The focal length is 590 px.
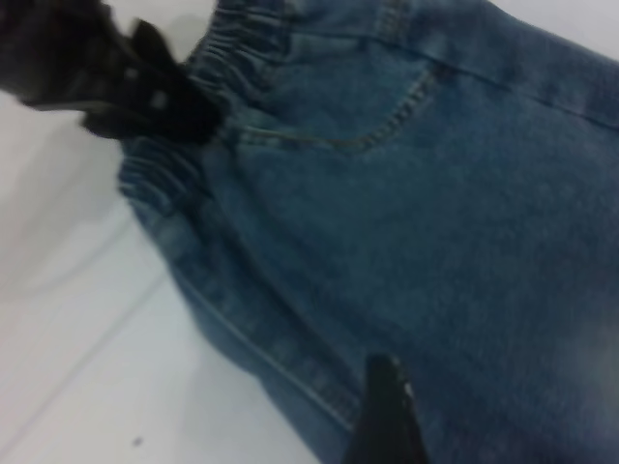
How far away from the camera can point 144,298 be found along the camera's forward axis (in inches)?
13.44

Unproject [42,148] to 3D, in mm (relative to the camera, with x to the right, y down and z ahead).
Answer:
(-186, -63, 422)

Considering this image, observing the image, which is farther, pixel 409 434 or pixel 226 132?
pixel 226 132

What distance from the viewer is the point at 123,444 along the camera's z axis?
30.7 cm

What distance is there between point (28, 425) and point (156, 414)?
79mm

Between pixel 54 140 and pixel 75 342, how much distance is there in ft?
0.518

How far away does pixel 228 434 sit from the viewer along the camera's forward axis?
11.46 inches

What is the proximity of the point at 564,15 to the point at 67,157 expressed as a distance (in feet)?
1.078

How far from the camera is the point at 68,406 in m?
0.327

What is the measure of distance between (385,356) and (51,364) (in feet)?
0.642

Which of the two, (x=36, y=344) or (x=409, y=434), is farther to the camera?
(x=36, y=344)

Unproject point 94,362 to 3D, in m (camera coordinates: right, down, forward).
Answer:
(-0.118, 0.071, 0.333)

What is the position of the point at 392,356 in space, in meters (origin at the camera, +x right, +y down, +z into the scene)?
(0.041, 0.056, 0.276)

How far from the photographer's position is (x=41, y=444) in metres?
0.322

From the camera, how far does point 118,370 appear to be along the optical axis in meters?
0.326

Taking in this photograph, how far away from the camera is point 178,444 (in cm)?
29.7

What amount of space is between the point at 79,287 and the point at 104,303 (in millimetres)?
23

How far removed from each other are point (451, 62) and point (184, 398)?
231 millimetres

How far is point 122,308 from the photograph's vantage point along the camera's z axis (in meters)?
0.343

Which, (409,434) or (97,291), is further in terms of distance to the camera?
(97,291)

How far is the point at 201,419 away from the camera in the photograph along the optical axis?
0.299 metres
